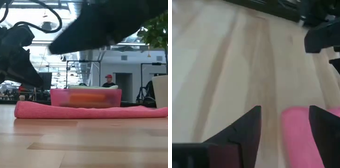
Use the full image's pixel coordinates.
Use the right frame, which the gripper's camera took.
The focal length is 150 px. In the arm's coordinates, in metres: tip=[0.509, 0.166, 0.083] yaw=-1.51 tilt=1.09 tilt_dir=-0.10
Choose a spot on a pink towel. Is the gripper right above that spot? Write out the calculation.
Pink towel: pixel (298, 135)
Where the gripper would land: (255, 150)
Error right in the image ≈ 0.059 m
Error up in the image ≈ 0.025 m
Image right, in the arm's axes = (cos(yaw), sin(yaw)) = (cos(-1.51), sin(-1.51)) = (0.061, -0.998)
Image up, in the arm's axes = (-sin(yaw), cos(yaw)) = (0.998, 0.061)
Move = error right × image right + error up × image up = 0.059 × (0.061, -0.998) + 0.025 × (0.998, 0.061) = (0.029, -0.057) m
Target = tip + move = (0.509, 0.166) + (0.029, -0.057) = (0.538, 0.109) m
Length of the move = √(0.029² + (-0.057)²) = 0.064 m
Lined up (within 0.02 m)? 0.064 ≥ 0.02, so no
